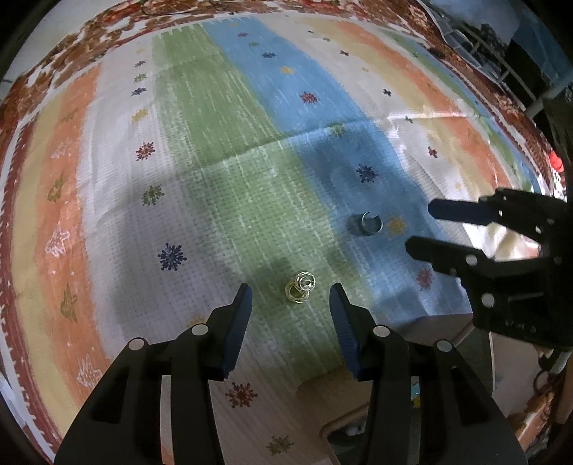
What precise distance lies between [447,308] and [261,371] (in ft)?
0.61

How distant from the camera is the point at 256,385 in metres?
0.14

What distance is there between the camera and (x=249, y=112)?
202 mm

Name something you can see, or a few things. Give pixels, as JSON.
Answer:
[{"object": "silver open ring", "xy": [366, 224]}]

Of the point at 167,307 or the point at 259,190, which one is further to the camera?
the point at 259,190

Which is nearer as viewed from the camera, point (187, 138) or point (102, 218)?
point (102, 218)

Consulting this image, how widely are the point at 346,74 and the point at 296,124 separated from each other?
15.5 centimetres

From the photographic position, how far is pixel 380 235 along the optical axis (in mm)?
188

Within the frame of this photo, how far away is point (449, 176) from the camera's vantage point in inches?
9.15

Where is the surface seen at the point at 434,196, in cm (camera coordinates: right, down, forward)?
(16.7, -4.6, 21.2)

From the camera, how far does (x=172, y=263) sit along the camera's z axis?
150mm

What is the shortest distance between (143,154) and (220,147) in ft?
0.26

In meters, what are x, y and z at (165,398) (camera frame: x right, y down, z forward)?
(-0.096, 0.124, 0.114)

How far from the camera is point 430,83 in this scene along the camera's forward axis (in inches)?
12.72

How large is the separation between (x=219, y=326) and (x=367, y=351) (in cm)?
5.9

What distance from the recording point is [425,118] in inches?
10.37

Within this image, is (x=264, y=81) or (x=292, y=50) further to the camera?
(x=292, y=50)

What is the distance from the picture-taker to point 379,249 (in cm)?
18.4
